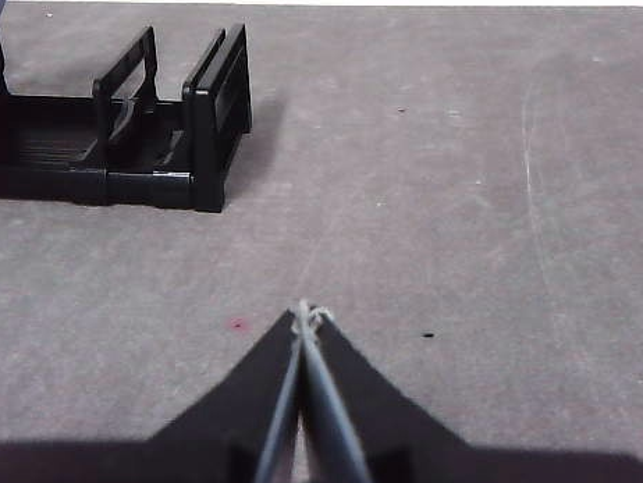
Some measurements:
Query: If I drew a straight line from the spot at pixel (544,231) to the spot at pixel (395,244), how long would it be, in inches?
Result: 3.4
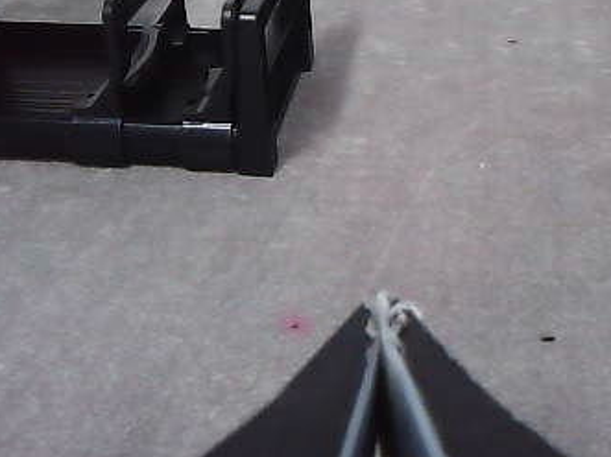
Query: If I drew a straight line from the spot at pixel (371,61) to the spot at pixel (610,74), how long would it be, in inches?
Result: 5.2
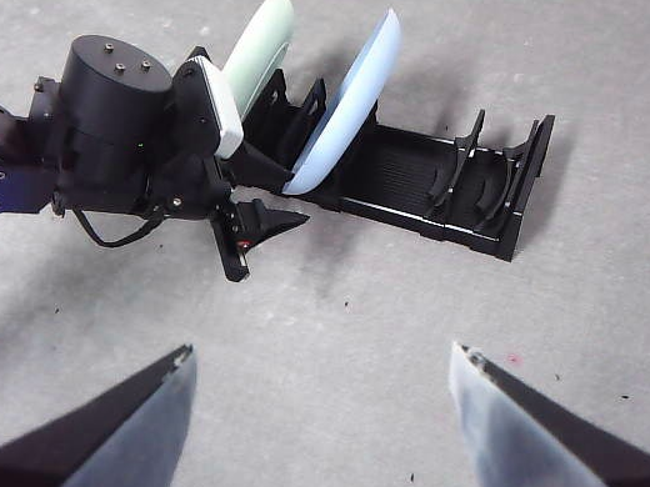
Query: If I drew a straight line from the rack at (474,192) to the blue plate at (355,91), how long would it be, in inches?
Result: 7.6
